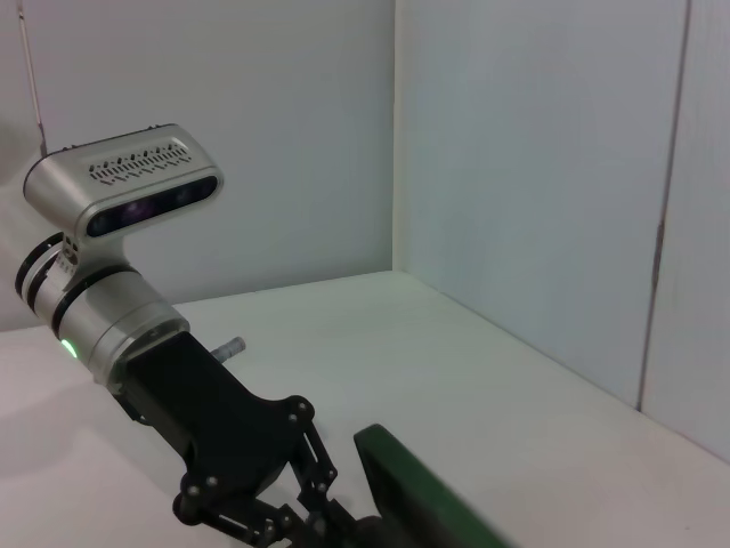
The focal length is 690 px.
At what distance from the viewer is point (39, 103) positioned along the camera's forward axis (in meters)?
0.644

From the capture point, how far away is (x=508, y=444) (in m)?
0.507

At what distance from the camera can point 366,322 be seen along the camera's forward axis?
0.706 meters

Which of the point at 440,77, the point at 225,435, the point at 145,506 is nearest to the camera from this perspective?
the point at 225,435

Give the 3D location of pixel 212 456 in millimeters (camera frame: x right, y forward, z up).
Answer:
(-70, 303, -79)

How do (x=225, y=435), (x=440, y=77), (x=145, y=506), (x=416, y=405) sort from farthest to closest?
(x=440, y=77)
(x=416, y=405)
(x=145, y=506)
(x=225, y=435)

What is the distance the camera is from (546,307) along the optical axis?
62.0 cm

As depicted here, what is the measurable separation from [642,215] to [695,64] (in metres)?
0.109

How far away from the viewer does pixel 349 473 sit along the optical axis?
468 millimetres

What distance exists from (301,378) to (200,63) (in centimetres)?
33.1

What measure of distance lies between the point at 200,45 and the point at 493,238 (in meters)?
0.343

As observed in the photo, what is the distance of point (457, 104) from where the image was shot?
0.680 meters

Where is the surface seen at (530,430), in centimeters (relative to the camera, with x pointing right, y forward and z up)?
(12.0, 52.4, -11.7)

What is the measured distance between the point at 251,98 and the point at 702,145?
444mm

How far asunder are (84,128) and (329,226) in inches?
10.92

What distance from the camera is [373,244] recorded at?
841 millimetres

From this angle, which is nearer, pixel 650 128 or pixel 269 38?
pixel 650 128

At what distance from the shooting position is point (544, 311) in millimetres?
625

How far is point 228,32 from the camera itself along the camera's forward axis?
68.7 cm

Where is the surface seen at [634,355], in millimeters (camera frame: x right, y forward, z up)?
(204, 541, -62)

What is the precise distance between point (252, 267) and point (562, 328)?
1.171 ft

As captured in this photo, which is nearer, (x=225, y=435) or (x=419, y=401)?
(x=225, y=435)

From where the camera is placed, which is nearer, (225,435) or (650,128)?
(225,435)
